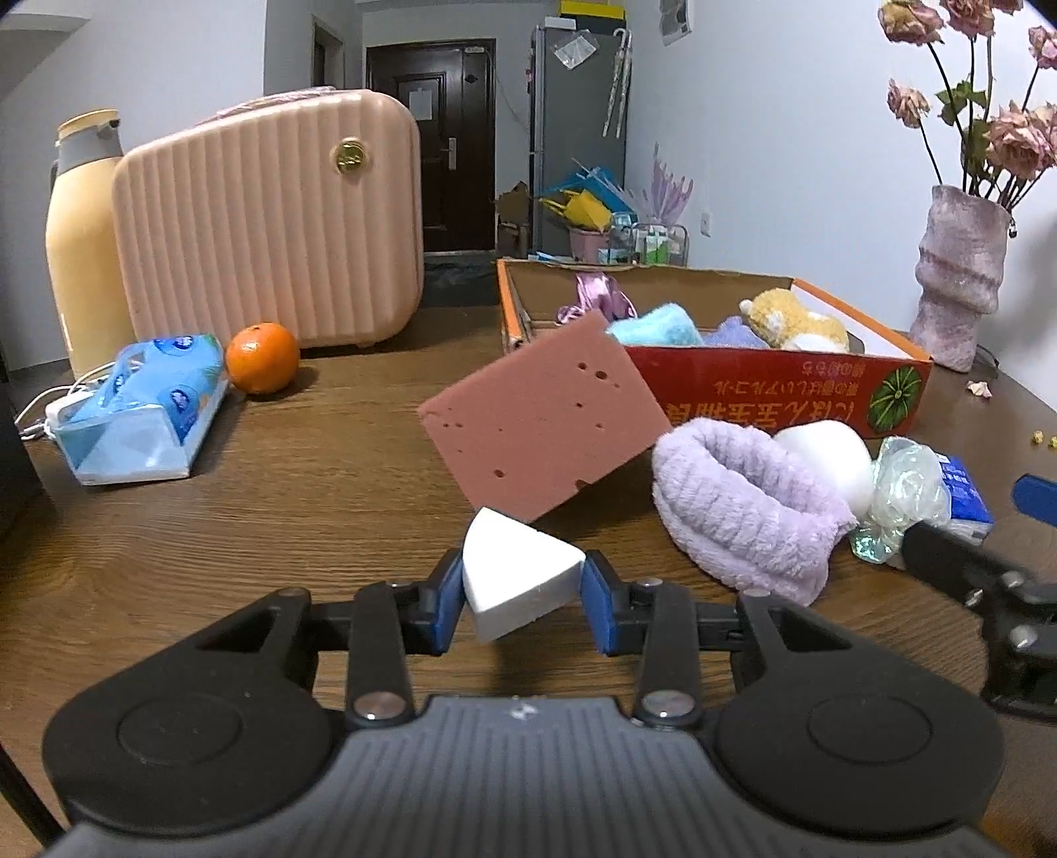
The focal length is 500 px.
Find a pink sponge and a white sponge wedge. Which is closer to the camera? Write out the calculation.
Pink sponge: at (559, 412), depth ≈ 22.4 cm
White sponge wedge: at (519, 573), depth ≈ 14.0 cm
Depths: 14.0 < 22.4
Closer: white sponge wedge
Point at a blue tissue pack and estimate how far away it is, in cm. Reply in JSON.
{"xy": [141, 427], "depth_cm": 24.2}
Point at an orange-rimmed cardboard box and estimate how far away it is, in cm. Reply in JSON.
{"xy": [871, 389], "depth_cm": 29.3}
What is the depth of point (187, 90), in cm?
166.7
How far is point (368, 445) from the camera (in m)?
0.306
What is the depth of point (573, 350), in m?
0.228
